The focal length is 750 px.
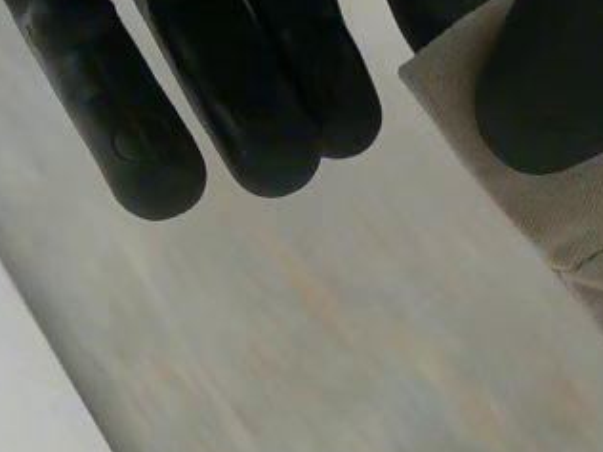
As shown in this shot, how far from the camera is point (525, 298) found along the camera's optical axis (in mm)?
544

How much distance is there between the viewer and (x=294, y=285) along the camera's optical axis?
620 millimetres

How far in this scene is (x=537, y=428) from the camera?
0.53 m

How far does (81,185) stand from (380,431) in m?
0.37

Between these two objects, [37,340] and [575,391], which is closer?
[575,391]

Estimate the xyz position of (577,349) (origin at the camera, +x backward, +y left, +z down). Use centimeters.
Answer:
(-52.4, -19.7, 8.9)

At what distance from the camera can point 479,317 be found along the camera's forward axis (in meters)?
0.56

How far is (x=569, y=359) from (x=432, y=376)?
0.10m

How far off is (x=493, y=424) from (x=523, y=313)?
3.27 inches

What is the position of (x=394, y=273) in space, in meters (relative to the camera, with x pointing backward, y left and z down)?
(-0.588, -0.073, 0.037)

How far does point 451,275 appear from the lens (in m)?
0.57

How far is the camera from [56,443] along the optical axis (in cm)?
64.6

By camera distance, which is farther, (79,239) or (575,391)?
(79,239)

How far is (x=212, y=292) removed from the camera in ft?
2.13

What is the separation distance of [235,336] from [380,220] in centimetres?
15.6

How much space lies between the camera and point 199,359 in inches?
25.31

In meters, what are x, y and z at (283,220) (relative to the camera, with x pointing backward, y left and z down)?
(-0.634, 0.014, -0.005)

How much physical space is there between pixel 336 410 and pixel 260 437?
0.226ft

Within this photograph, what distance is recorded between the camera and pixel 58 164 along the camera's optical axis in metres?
0.74

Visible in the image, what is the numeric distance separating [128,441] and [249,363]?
131 mm
